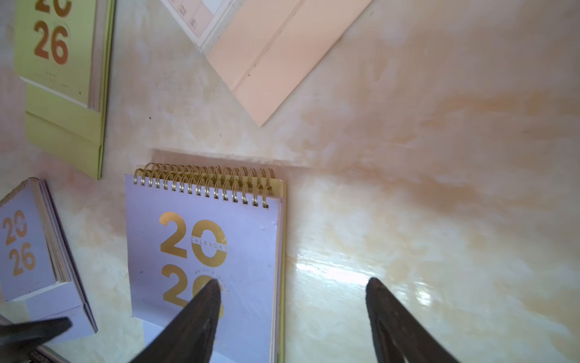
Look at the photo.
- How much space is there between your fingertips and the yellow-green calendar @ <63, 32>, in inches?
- 13.1 inches
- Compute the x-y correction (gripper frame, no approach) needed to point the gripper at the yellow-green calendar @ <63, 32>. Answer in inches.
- left 9.6 inches, up 4.7 inches
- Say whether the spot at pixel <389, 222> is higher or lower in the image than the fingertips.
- higher
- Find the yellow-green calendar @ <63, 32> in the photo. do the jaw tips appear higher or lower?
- lower
